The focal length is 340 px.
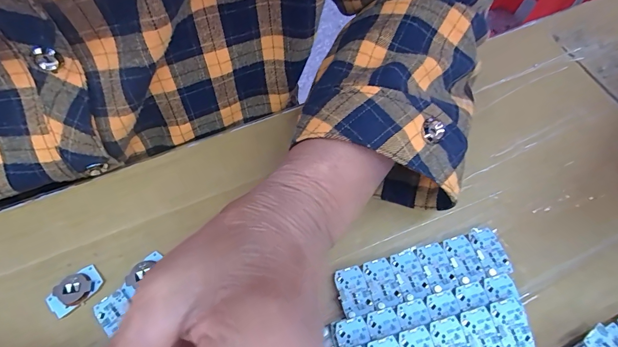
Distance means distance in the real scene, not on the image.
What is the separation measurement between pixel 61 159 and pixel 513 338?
0.925ft

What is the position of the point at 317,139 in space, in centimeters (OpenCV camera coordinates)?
(0.4, -1.8, 17.4)

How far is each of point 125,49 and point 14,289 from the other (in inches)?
6.20

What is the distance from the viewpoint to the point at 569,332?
20.1 centimetres

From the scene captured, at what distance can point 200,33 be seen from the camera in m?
0.21

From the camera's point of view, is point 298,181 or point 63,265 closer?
point 298,181

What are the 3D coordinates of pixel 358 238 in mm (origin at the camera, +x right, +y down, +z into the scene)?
(33, 43, 220)

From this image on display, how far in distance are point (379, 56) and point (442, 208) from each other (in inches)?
4.10

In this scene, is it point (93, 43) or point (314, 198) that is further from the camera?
point (93, 43)

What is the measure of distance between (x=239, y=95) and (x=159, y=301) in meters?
0.17

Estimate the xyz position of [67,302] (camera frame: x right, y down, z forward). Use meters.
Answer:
(-0.141, 0.076, 0.197)

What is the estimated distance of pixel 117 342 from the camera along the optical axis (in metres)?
0.12

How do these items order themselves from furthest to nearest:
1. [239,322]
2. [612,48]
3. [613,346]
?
[612,48] → [613,346] → [239,322]

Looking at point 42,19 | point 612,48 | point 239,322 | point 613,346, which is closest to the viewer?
point 239,322

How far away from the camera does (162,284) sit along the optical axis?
124mm

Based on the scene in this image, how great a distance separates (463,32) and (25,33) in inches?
9.62

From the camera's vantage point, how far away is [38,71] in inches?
7.35

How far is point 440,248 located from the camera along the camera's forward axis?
0.706ft

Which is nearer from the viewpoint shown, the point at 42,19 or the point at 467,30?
the point at 42,19

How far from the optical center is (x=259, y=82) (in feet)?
0.83

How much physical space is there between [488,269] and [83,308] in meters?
0.24

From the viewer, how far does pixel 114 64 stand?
0.19 m

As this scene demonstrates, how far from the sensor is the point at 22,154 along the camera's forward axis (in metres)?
0.20
